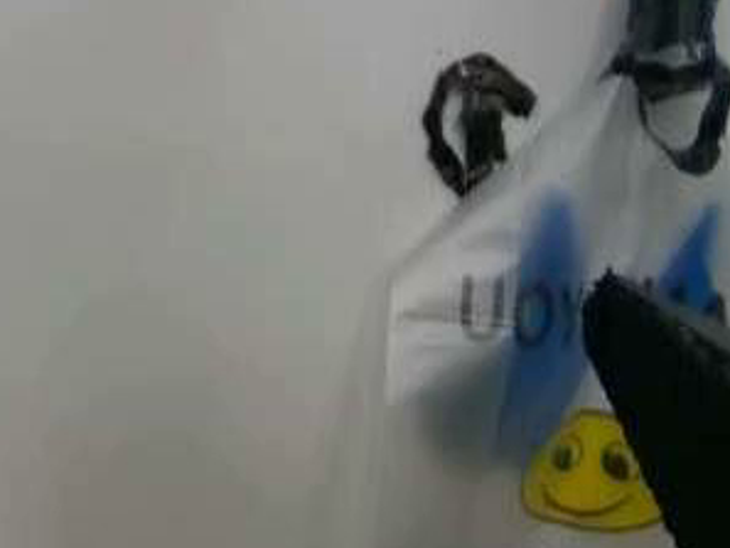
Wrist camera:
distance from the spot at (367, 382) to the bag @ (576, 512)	0.155 m
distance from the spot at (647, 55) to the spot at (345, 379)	0.219 m
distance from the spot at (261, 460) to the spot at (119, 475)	0.089 m
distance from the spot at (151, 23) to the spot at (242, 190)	0.089 m
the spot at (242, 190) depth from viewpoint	0.467 m
